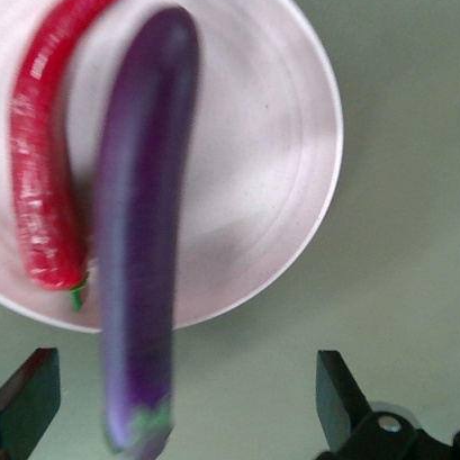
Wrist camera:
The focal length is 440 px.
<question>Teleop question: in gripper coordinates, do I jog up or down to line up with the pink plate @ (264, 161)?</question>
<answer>It's up in the gripper's frame.</answer>
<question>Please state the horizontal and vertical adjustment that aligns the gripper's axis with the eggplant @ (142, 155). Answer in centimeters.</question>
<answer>Move 2 cm to the left and 8 cm up.</answer>
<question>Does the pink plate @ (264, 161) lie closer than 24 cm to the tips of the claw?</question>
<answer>yes</answer>
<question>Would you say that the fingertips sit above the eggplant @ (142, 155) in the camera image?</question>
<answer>No.</answer>
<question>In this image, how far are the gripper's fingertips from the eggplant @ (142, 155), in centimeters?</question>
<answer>I'd put it at 8 cm.</answer>
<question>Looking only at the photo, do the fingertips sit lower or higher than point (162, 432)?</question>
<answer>The fingertips are higher in the photo.</answer>
